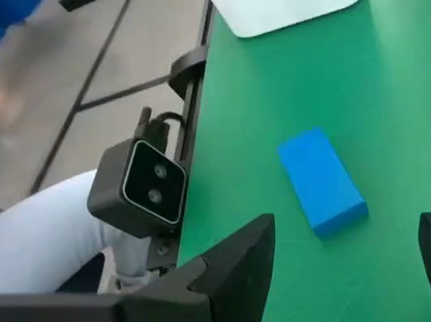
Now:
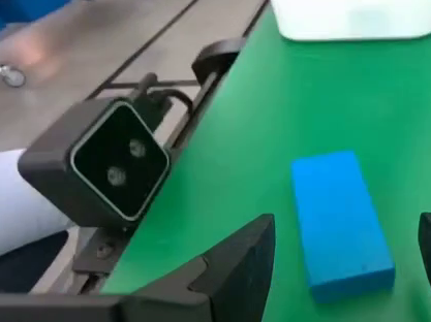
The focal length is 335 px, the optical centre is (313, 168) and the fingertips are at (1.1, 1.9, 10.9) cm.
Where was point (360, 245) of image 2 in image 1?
[339, 192]
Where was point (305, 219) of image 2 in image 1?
[298, 188]
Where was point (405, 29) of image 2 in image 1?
[339, 2]
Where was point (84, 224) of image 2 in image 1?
[143, 236]
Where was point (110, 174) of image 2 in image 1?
[150, 195]
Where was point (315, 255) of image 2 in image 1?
[310, 208]
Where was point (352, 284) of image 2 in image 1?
[340, 219]
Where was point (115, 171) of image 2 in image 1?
[152, 192]
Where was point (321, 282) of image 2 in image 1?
[318, 224]
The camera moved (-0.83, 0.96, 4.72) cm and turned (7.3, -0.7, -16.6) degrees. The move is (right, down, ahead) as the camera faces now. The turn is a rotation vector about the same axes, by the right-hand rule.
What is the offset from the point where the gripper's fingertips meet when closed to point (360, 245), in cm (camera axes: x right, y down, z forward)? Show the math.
In image 1: (339, 192)
Lens distortion: small
Corrected for the turn = (339, 192) rotated by (-7.3, 0.7, 16.6) degrees = (329, 242)
Disparity in x = 329 - 360 = -31 px
Pixels from centre = 329 - 313 = 16 px
Depth = (focal length * move right - pixels from centre * move ahead) / disparity = (335 * (-0.83) - 16 * 4.72) / (-31) = (-278.05 - 75.52) / (-31) = -353.57 / (-31) = 11.4 cm
Right of the camera = (x - centre x) * depth / focal length = (360 - 313) * 11.4 / 335 = 1.6 cm
Down from the camera = (y - centre y) * depth / focal length = (245 - 168) * 11.4 / 335 = 2.6 cm
From the fingertips = (right, down, depth) - fingertips = (1.6, 2.6, 11.4) - (1.1, 1.9, 10.9) = (0.5, 0.7, 0.5) cm
Between the fingers? yes
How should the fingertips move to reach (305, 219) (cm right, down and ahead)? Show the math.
In image 1: (298, 188)
Lens distortion: small
Corrected for the turn = (298, 188) rotated by (-7.3, 0.7, 16.6) degrees = (290, 226)
Disparity in x = 290 - 305 = -15 px
Pixels from centre = 290 - 313 = -23 px
Depth = (focal length * move right - pixels from centre * move ahead) / disparity = (335 * (-0.83) - (-23) * 4.72) / (-15) = (-278.05 - (-108.56)) / (-15) = -169.49 / (-15) = 11.3 cm
Right of the camera = (x - centre x) * depth / focal length = (305 - 313) * 11.3 / 335 = -0.3 cm
Down from the camera = (y - centre y) * depth / focal length = (219 - 168) * 11.3 / 335 = 1.7 cm
From the fingertips = (right, down, depth) - fingertips = (-0.3, 1.7, 11.3) - (1.1, 1.9, 10.9) = (-1.4, -0.2, 0.4) cm
Between the fingers? yes
